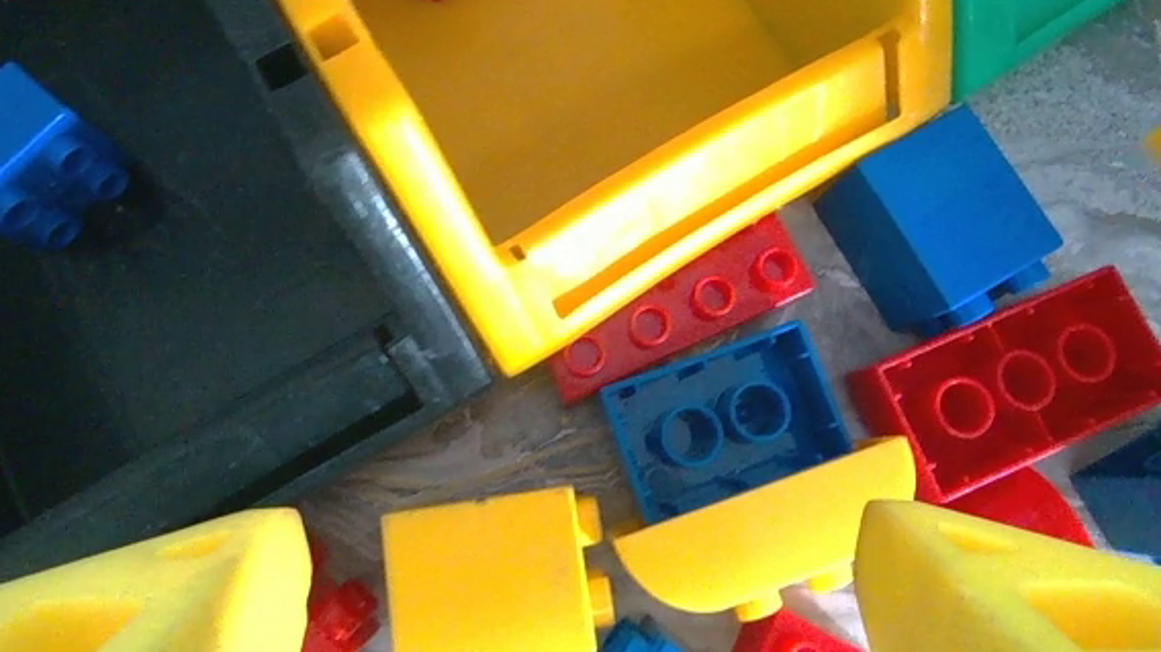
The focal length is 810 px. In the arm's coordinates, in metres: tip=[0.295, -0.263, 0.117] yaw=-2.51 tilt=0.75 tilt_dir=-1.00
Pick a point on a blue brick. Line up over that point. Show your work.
Blue brick: pixel (15, 156)
Where the gripper would land: (557, 530)
Gap right in the image ~ -0.118 m
Gap up in the image ~ 0.075 m
Image right, in the arm's axes = (cos(yaw), sin(yaw)) = (cos(-2.51), sin(-2.51)) = (-0.807, -0.590)
Image up, in the arm's axes = (-sin(yaw), cos(yaw)) = (0.590, -0.807)
Move = gap right * image right + gap up * image up = -0.118 * (-0.807, -0.590) + 0.075 * (0.590, -0.807) = (0.139, 0.009) m
Target = tip + move = (0.295, -0.263) + (0.139, 0.009) = (0.434, -0.254) m
Distance to move = sqrt(0.139**2 + 0.009**2) = 0.139 m
Lined up before moving (within 0.02 m)? 0.139 >= 0.02, so no
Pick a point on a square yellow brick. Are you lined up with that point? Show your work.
Square yellow brick: pixel (485, 585)
Where the gripper would land: (557, 530)
Gap right in the image ~ -0.014 m
Gap up in the image ~ -0.011 m
Image right, in the arm's axes = (cos(yaw), sin(yaw)) = (cos(-2.51), sin(-2.51)) = (-0.807, -0.590)
Image up, in the arm's axes = (-sin(yaw), cos(yaw)) = (0.590, -0.807)
Move = gap right * image right + gap up * image up = -0.014 * (-0.807, -0.590) + (-0.011) * (0.590, -0.807) = (0.005, 0.017) m
Target = tip + move = (0.295, -0.263) + (0.005, 0.017) = (0.300, -0.246) m
Distance to move = sqrt(0.005**2 + 0.017**2) = 0.018 m
Lined up (within 0.02 m)? 0.018 < 0.02, so yes
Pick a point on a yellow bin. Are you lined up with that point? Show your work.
Yellow bin: pixel (720, 166)
Where the gripper would land: (557, 530)
Gap right in the image ~ 0.033 m
Gap up in the image ~ 0.072 m
Image right, in the arm's axes = (cos(yaw), sin(yaw)) = (cos(-2.51), sin(-2.51)) = (-0.807, -0.590)
Image up, in the arm's axes = (-sin(yaw), cos(yaw)) = (0.590, -0.807)
Move = gap right * image right + gap up * image up = 0.033 * (-0.807, -0.590) + 0.072 * (0.590, -0.807) = (0.016, -0.078) m
Target = tip + move = (0.295, -0.263) + (0.016, -0.078) = (0.311, -0.341) m
Distance to move = sqrt(0.016**2 + (-0.078)**2) = 0.080 m
Lined up (within 0.02 m)? 0.080 >= 0.02, so no
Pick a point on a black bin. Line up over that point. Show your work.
Black bin: pixel (148, 332)
Where the gripper would land: (557, 530)
Gap right in the image ~ -0.099 m
Gap up in the image ~ 0.044 m
Image right, in the arm's axes = (cos(yaw), sin(yaw)) = (cos(-2.51), sin(-2.51)) = (-0.807, -0.590)
Image up, in the arm's axes = (-sin(yaw), cos(yaw)) = (0.590, -0.807)
Move = gap right * image right + gap up * image up = -0.099 * (-0.807, -0.590) + 0.044 * (0.590, -0.807) = (0.106, 0.023) m
Target = tip + move = (0.295, -0.263) + (0.106, 0.023) = (0.401, -0.240) m
Distance to move = sqrt(0.106**2 + 0.023**2) = 0.108 m
Lined up before moving (within 0.02 m)? 0.108 >= 0.02, so no
